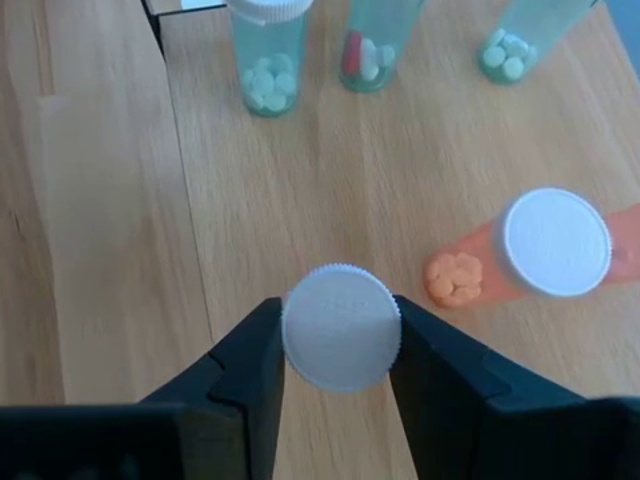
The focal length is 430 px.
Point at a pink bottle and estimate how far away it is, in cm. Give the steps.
Location: (556, 243)
Edge pixels: (512, 203), (520, 294)
Span in pixels = √((520 − 512)² + (294 − 203)²) = 91 px
Actual span ≈ 2.2 cm
Depth = focal length × actual span ÷ span in pixels = 430 × 2.2 ÷ 91 = 10.4 cm
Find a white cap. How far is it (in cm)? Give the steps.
Location: (339, 328)
Edge pixels: (341, 264), (341, 391)
Span in pixels = 391 − 264 = 127 px
Actual span ≈ 2.7 cm
Depth = focal length × actual span ÷ span in pixels = 430 × 2.7 ÷ 127 = 9.1 cm
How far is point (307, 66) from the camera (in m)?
0.18
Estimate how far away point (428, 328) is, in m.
0.09
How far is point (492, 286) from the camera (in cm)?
11.8
